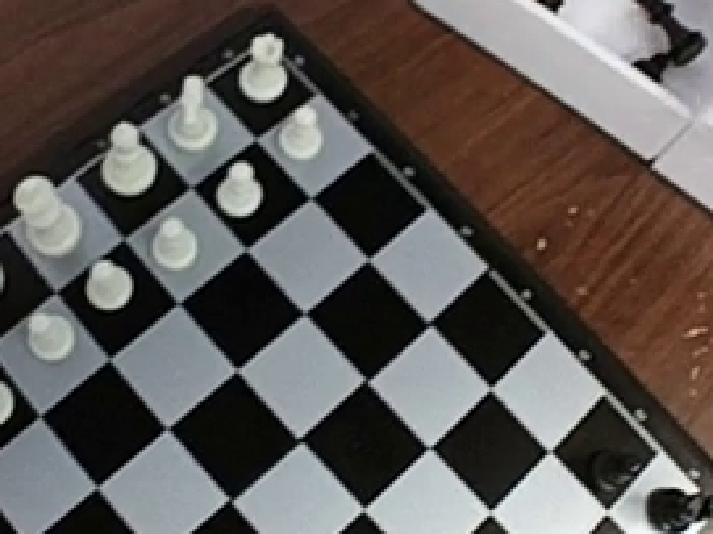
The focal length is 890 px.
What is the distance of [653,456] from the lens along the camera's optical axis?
31.5 cm

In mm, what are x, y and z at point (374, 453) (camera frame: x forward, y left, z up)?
(301, -6, -64)

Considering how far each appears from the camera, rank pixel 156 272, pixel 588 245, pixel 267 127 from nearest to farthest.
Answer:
1. pixel 156 272
2. pixel 267 127
3. pixel 588 245

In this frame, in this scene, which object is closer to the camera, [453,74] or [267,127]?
[267,127]

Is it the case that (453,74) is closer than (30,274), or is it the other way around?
(30,274)

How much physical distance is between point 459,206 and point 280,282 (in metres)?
0.075

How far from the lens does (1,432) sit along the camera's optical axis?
28.4cm

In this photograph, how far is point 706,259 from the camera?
36.4 cm

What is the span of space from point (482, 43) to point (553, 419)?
6.53 inches

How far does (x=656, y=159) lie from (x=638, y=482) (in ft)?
0.458

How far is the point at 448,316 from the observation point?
12.65 inches

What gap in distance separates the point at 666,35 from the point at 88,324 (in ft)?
0.950

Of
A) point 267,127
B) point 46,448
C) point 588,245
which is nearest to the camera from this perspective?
point 46,448

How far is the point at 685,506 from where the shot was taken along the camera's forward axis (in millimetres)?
293

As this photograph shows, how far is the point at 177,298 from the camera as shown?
0.309m

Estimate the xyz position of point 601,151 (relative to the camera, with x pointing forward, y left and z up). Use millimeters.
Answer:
(372, -106, 50)

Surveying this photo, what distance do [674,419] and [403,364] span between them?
0.354 ft

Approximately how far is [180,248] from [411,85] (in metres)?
0.128

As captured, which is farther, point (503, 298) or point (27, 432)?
point (503, 298)

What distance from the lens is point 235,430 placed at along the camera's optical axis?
0.974ft

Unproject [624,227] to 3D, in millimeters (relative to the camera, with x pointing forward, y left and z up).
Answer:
(362, -113, 16)

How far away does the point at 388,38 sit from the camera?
376 millimetres

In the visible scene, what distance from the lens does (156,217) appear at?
31.6 cm
